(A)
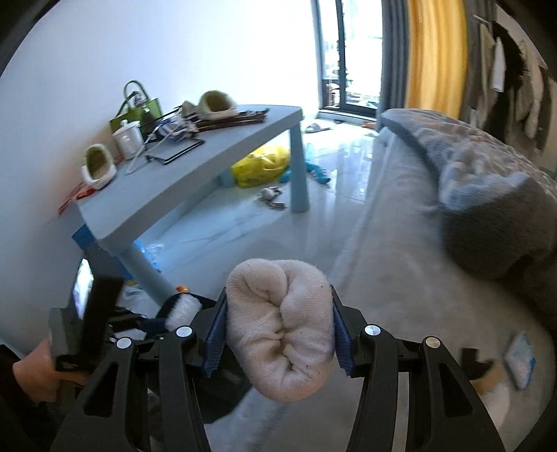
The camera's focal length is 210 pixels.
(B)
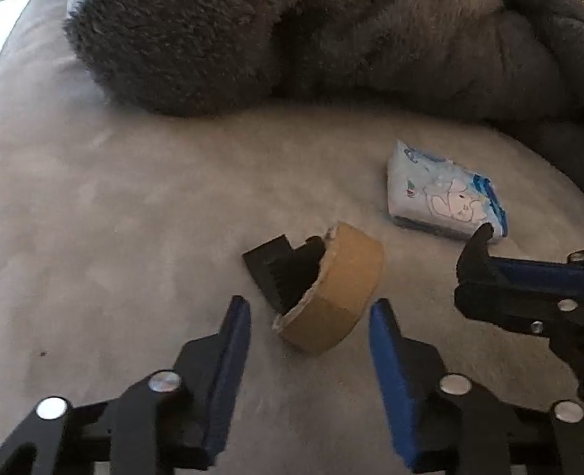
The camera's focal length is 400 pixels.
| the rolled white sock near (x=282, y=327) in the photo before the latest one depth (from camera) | 3.7in. |
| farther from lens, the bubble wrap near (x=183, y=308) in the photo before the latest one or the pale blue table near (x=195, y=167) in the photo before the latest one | The pale blue table. |
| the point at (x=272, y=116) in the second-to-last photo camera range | 23.1in. |
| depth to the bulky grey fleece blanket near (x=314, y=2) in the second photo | 7.3in. |
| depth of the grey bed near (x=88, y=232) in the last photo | 6.0in. |
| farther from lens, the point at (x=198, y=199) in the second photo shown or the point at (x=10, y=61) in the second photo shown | The point at (x=10, y=61) in the second photo shown. |
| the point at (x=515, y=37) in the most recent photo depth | 10.1in. |
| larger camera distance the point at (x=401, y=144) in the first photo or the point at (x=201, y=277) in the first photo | The point at (x=201, y=277) in the first photo. |
